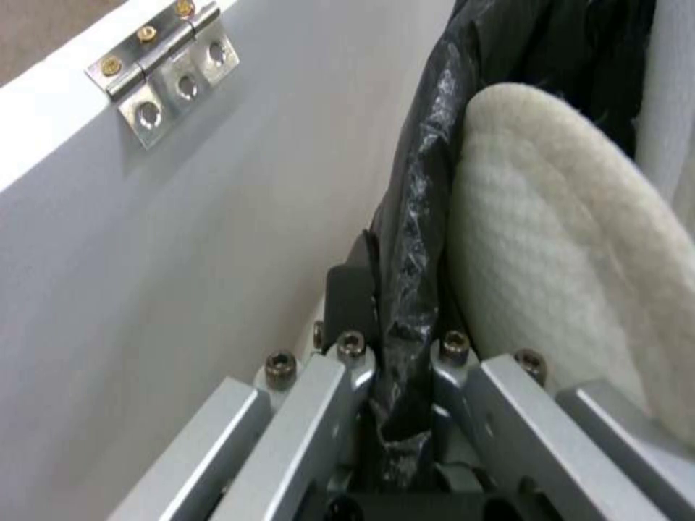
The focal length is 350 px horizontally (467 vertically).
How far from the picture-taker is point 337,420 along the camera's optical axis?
0.082 meters

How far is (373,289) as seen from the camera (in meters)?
0.112

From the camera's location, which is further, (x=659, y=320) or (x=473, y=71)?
(x=473, y=71)

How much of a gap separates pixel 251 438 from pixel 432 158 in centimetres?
7.9

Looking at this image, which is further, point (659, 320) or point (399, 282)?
point (399, 282)

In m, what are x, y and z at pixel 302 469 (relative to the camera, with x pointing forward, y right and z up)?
(0.068, -0.008, -0.030)

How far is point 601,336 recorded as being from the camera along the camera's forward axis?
83mm

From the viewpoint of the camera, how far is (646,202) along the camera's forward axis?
7.6cm

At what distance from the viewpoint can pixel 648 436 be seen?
0.226 ft

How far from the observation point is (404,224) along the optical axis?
0.347 ft

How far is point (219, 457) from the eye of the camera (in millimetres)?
70

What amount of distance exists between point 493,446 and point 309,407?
1.68 inches

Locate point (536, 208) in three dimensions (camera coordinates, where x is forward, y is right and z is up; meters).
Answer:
(0.098, 0.052, 0.010)

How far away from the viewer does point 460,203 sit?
12.4 cm

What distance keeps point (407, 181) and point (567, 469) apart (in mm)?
70

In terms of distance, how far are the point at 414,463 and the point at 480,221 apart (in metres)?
0.061

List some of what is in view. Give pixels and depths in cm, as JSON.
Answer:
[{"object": "slipper", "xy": [573, 254], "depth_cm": 8.9}, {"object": "black bag", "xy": [413, 239], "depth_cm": 10.4}]
